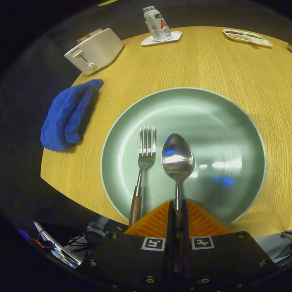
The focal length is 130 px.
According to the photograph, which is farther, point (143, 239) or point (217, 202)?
point (217, 202)

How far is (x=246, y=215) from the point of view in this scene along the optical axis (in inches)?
3.93

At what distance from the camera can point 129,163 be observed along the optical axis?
0.594 feet

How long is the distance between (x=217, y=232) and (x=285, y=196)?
0.379 ft

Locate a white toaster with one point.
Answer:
(95,50)

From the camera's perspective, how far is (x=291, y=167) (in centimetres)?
8.7

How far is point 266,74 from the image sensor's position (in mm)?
138

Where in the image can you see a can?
[156, 23]

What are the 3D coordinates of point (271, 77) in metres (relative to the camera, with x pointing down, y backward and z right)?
(-0.163, -0.132, 0.223)

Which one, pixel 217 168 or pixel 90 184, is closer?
pixel 217 168

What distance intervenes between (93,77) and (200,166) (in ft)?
1.415

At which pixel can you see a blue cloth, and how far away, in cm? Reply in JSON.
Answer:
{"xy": [68, 116], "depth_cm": 22.4}

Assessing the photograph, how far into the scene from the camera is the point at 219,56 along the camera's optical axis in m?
0.198

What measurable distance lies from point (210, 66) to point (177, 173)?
9.41 inches

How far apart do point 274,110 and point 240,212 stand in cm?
17.1

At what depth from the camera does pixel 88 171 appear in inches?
8.82

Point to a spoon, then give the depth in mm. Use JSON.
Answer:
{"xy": [177, 159], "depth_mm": 145}

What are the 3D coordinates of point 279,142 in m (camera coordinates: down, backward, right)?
(-0.008, -0.105, 0.165)

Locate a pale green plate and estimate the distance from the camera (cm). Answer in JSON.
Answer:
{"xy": [224, 121], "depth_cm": 13.7}

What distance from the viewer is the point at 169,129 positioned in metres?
0.170

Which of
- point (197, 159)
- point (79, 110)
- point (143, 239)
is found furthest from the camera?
point (79, 110)

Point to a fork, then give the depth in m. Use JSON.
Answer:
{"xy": [146, 156], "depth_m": 0.170}

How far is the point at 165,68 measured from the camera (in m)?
0.236
